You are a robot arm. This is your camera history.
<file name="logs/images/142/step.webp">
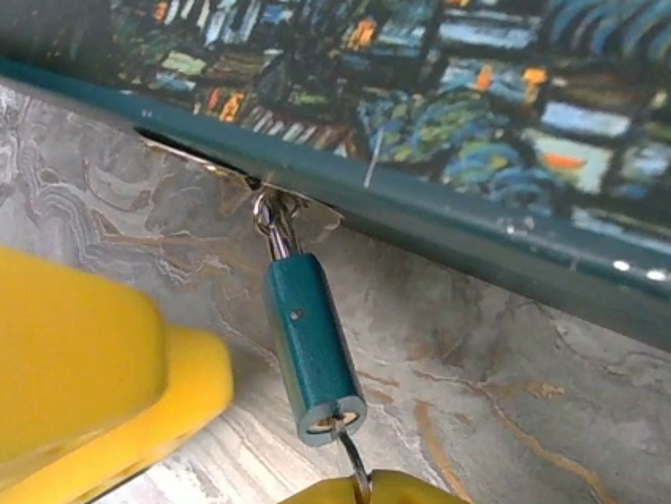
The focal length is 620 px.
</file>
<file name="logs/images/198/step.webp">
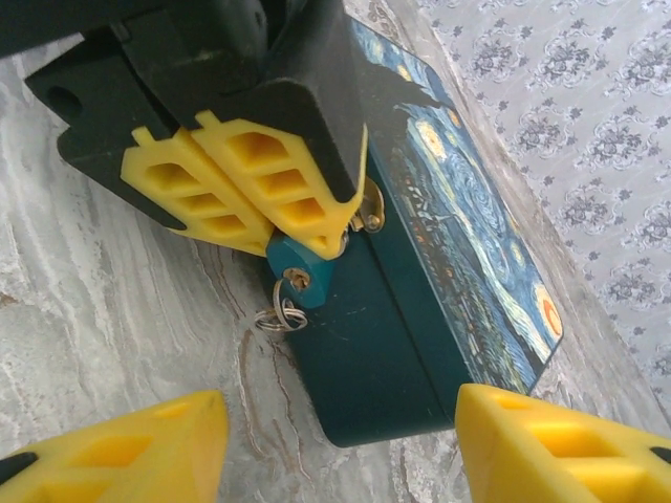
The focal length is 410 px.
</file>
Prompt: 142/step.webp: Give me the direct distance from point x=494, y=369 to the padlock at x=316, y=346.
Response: about 4.7 cm

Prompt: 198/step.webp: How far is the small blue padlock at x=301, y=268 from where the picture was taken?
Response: about 12.1 cm

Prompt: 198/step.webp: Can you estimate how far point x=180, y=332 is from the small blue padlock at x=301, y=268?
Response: about 7.2 cm

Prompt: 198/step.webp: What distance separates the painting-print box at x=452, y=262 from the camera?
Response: about 15.0 cm

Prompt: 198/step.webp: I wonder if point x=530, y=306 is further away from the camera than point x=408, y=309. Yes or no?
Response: yes

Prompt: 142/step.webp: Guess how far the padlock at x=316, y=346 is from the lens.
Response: about 8.9 cm

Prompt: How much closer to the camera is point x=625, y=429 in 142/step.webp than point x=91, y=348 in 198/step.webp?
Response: 3.7 cm

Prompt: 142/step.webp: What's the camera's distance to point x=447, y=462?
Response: about 12.1 cm

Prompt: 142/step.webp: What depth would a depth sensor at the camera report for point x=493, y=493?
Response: about 11.4 cm

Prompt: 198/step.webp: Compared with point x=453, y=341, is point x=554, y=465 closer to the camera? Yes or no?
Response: yes

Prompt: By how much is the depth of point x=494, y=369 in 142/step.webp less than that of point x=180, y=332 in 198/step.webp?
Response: 4.2 cm

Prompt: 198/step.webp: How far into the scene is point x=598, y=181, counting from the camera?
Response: about 50.5 cm

